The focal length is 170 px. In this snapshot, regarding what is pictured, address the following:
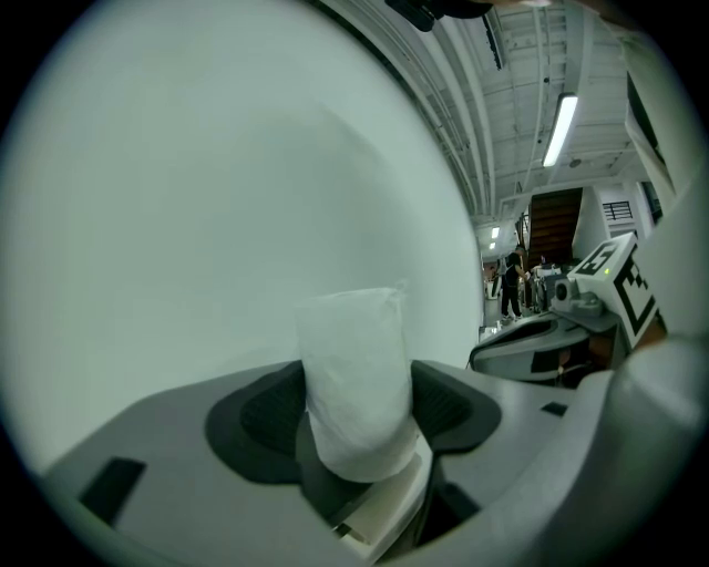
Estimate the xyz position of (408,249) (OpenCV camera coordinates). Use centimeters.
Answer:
(10.9, -6.7, 33.5)

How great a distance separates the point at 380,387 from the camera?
7.2 centimetres

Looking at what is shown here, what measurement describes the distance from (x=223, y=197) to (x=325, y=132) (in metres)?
0.182

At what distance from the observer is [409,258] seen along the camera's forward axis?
0.333 metres

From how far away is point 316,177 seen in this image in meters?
0.172

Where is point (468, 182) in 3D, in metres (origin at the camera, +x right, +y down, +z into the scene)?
(1.387, -1.235, 1.655)

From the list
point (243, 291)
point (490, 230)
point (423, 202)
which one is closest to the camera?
point (243, 291)

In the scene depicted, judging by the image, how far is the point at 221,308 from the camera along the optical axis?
0.323ft

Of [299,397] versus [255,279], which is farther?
[255,279]

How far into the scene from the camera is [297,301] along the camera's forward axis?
0.144m

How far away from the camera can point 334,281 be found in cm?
17.8

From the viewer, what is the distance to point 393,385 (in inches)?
2.91

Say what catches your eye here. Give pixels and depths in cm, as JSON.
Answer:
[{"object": "toilet paper roll", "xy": [355, 382], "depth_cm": 7.2}]

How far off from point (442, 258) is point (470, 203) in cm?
275.5

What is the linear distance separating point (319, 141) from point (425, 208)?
0.408 m

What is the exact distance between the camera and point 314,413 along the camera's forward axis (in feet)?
0.255

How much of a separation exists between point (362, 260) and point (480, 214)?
366.6 centimetres

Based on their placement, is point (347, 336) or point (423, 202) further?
point (423, 202)
